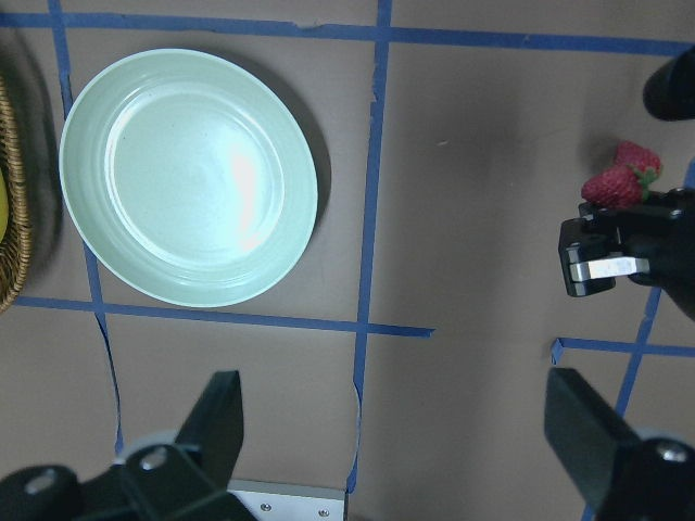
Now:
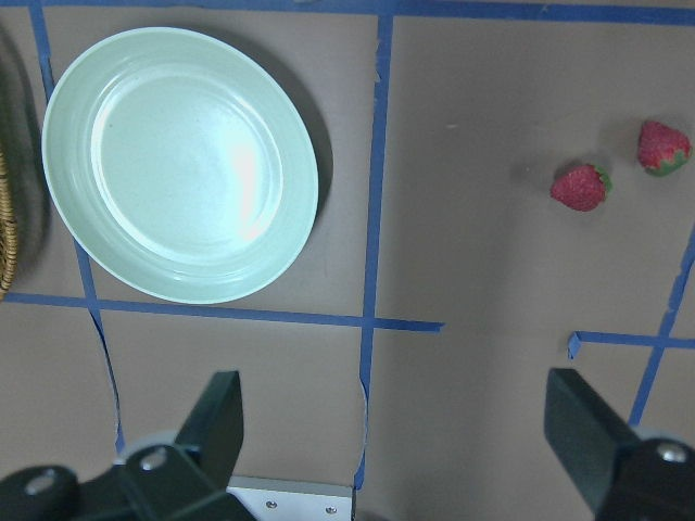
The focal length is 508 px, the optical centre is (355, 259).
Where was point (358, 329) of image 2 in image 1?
[353, 334]
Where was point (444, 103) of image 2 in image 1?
[435, 122]
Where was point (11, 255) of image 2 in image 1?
[24, 258]
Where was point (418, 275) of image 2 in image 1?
[410, 282]
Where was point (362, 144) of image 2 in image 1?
[358, 159]
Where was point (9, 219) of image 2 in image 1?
[24, 224]
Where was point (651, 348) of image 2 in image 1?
[629, 355]
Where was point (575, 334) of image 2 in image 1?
[557, 341]
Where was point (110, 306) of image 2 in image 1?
[116, 310]
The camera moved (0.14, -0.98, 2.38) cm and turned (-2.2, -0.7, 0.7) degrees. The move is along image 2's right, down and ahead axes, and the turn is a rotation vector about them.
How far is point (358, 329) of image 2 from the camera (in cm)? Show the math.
In image 1: (353, 334)
Lens distortion: small
Corrected for the turn = (353, 334) rotated by (2.2, 0.7, -0.7) degrees = (360, 314)
Parallax in y = 314 - 329 = -15 px
Pixels from centre = 314 - 259 = 55 px
Depth = (focal length * move down - pixels from centre * move ahead) / parallax = (508 * (-0.98) - 55 * 2.38) / (-15) = (-497.84 - 130.9) / (-15) = -628.74 / (-15) = 41.9 cm
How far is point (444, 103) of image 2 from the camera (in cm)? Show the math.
In image 1: (435, 122)
Lens distortion: small
Corrected for the turn = (435, 122) rotated by (2.2, 0.7, -0.7) degrees = (440, 100)
Parallax in x = 440 - 444 = -4 px, too small to triangulate
Estimated depth ≈ 34.5 cm
